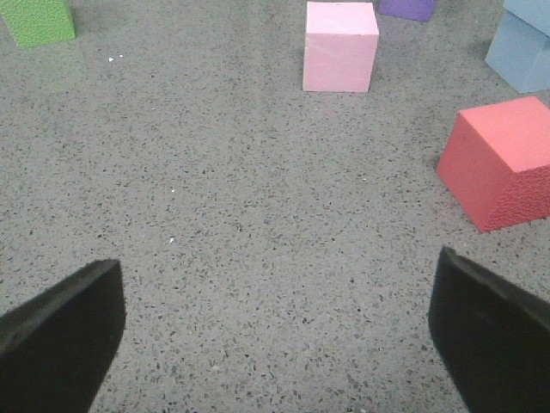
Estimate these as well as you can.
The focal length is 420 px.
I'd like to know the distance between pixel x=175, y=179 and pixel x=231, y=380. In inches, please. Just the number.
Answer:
6.3
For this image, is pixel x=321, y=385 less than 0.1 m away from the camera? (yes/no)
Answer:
No
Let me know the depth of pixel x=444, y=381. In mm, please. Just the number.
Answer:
227
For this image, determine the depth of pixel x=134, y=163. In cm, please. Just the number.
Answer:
34.1
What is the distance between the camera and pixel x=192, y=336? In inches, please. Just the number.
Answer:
9.6
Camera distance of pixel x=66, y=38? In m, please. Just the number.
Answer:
0.473
